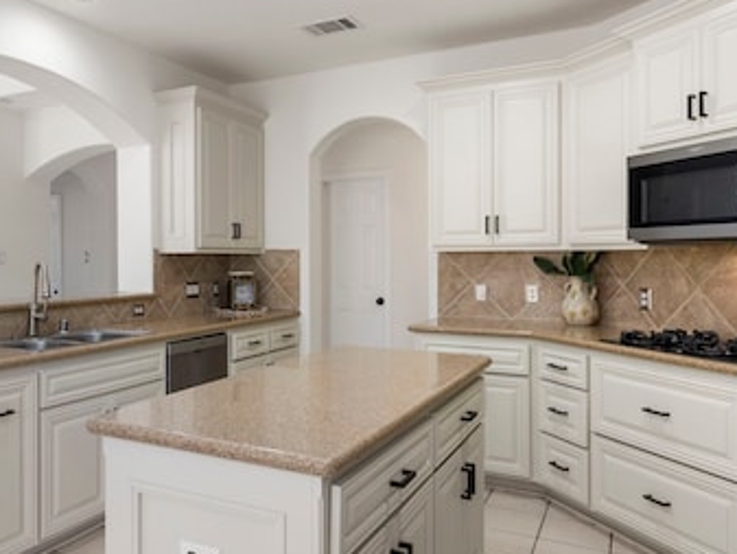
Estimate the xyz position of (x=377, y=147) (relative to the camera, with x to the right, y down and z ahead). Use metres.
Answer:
(0.05, -1.17, 5.99)

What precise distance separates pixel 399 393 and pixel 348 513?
0.60 meters

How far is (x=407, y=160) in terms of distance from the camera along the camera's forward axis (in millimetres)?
5919

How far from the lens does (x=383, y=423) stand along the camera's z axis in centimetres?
164

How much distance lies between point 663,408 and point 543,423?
82cm

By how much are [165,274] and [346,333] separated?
7.07ft

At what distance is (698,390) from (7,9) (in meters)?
3.68

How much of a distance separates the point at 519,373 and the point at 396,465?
7.23 feet

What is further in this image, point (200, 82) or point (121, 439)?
point (200, 82)

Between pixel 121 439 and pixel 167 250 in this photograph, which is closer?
pixel 121 439

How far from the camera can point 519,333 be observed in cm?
379

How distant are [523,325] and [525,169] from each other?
95cm

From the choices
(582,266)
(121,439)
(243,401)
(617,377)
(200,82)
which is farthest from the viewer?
(200,82)

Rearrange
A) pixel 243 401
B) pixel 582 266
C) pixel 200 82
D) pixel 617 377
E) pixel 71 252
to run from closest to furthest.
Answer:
pixel 243 401, pixel 617 377, pixel 582 266, pixel 200 82, pixel 71 252

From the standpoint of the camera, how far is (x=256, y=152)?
499 cm

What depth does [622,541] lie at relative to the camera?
11.0 feet

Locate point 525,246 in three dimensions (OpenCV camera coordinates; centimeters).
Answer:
(89, -18, 403)

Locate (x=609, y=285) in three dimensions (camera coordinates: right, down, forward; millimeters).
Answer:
(1374, 46, 4106)

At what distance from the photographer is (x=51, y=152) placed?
19.6 ft

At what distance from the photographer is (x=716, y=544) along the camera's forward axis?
9.28ft

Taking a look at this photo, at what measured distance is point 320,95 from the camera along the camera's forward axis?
16.1 ft

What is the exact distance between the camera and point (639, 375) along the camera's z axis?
10.4ft

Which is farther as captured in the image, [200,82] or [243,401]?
[200,82]
